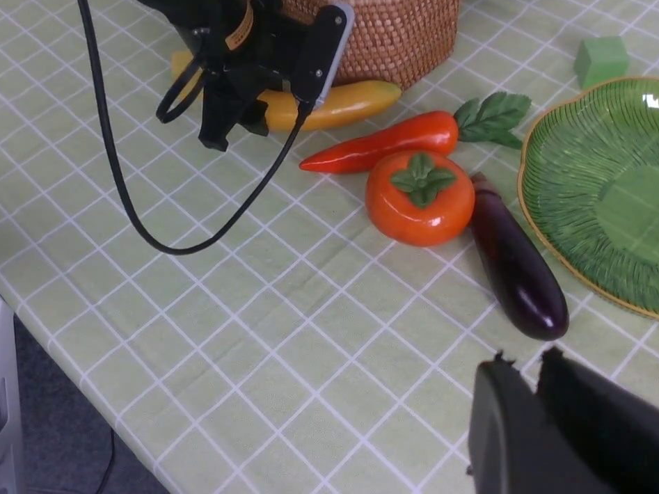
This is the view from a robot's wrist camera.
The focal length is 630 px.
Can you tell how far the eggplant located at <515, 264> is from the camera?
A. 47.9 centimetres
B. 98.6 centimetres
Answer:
A
